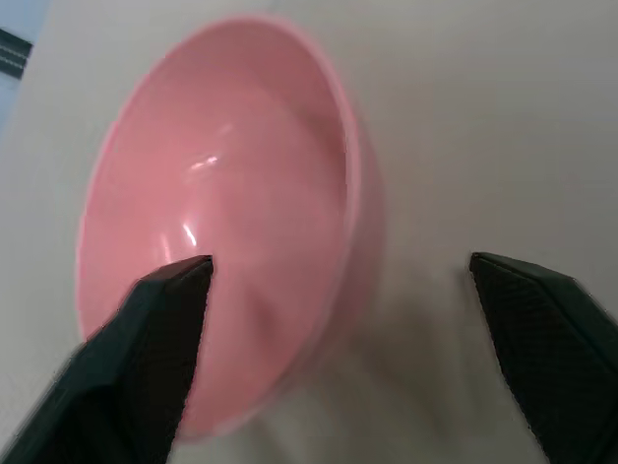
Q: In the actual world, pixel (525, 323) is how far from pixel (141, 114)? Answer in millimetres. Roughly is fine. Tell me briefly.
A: Pixel (525, 323) and pixel (141, 114) are 171 millimeters apart.
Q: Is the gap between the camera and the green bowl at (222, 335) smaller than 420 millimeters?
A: I can't tell, because I don't see any green bowl.
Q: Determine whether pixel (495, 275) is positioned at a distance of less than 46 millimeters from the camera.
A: no
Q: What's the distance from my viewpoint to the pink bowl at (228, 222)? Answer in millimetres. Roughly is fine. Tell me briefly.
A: In camera coordinates, the pink bowl at (228, 222) has a depth of 174 millimeters.
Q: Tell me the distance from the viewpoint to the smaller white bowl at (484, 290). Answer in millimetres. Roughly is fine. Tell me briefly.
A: I don't see the smaller white bowl anywhere in the frame.
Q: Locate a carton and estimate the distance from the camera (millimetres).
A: I don't see any carton in this image.
